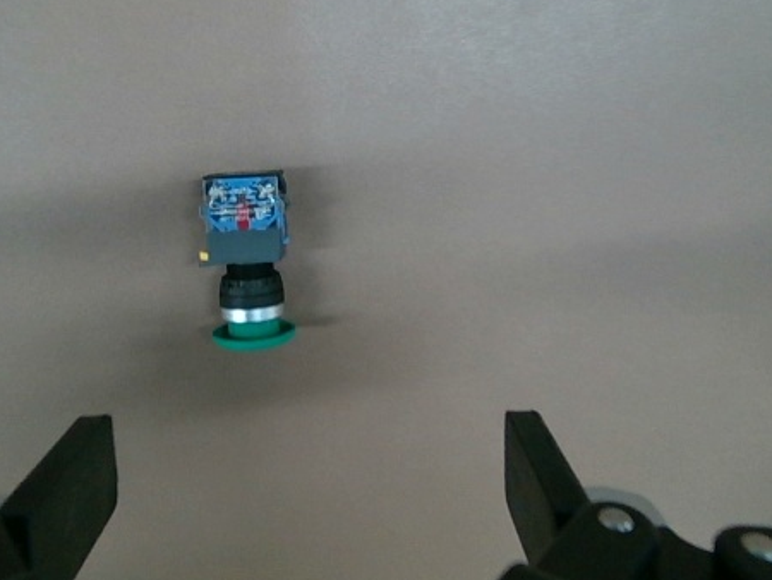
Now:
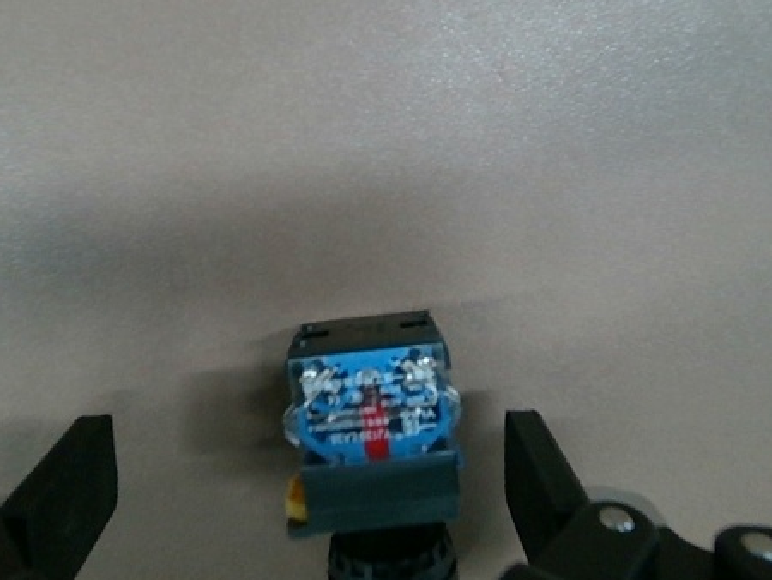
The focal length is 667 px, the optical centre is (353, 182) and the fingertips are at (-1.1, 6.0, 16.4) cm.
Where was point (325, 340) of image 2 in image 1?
[220, 175]
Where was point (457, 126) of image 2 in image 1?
[304, 73]
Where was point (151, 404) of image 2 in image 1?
[113, 196]
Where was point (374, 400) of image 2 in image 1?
[242, 201]
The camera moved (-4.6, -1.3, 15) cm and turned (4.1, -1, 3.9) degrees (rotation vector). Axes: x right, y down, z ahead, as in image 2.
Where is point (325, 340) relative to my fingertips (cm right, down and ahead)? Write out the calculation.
Match in image 1: (220, 175)
Lens distortion: small
With the camera's turn undone = (220, 175) rotated by (-4.1, 1, -3.9) degrees = (233, 231)
Shift in y = 231 − 340 = -109 px
Pixels from centre = 231 − 182 = 49 px
Depth = (focal length × move down − pixels from centre × move ahead) / shift = (667 × (-1.3) − 49 × 15) / (-109) = (-867.1 − 735) / (-109) = -1602.1 / (-109) = 14.7 cm
Right of the camera = (x − centre x) × depth / focal length = (325 − 353) × 14.7 / 667 = -0.6 cm
Down from the camera = (y − centre y) × depth / focal length = (340 − 182) × 14.7 / 667 = 3.5 cm
From the fingertips = (right, down, depth) − fingertips = (-0.6, 3.5, 14.7) − (-1.1, 6.0, 16.4) = (0.5, -2.5, -1.7) cm
Would closing now pinch that exact spot? no
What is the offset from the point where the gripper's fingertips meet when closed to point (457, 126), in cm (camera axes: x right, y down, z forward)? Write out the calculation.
Match in image 1: (304, 73)
Lens distortion: small
With the camera's turn undone = (304, 73) rotated by (-4.1, 1, -3.9) degrees = (310, 125)
Shift in x = 310 − 457 = -147 px
Pixels from centre = 310 − 353 = -43 px
Depth = (focal length × move right − pixels from centre × move ahead) / shift = (667 × (-4.6) − (-43) × 15) / (-147) = (-3068.2 − (-645)) / (-147) = -2423.2 / (-147) = 16.5 cm
Right of the camera = (x − centre x) × depth / focal length = (457 − 353) × 16.5 / 667 = 2.6 cm
Down from the camera = (y − centre y) × depth / focal length = (126 − 182) × 16.5 / 667 = -1.4 cm
From the fingertips = (right, down, depth) − fingertips = (2.6, -1.4, 16.5) − (-1.1, 6.0, 16.4) = (3.7, -7.4, 0.1) cm
Would closing now pinch that exact spot? no
